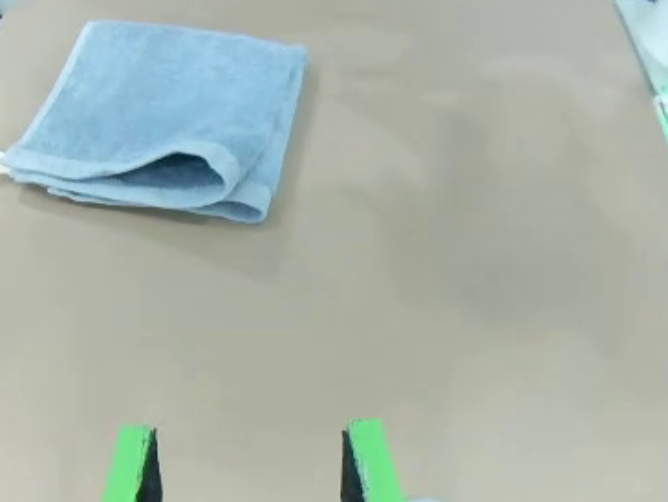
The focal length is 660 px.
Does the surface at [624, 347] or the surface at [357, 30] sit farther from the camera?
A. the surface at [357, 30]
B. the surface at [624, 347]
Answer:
A. the surface at [357, 30]
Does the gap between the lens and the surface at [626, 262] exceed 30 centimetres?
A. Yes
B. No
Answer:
A. Yes
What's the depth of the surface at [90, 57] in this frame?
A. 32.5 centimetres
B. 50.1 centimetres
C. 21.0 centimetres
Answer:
B. 50.1 centimetres
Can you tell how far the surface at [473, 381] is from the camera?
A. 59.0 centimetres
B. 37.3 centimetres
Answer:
B. 37.3 centimetres
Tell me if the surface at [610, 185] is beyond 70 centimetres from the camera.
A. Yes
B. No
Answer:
B. No
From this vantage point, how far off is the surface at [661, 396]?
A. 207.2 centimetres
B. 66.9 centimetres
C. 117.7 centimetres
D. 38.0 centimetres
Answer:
D. 38.0 centimetres
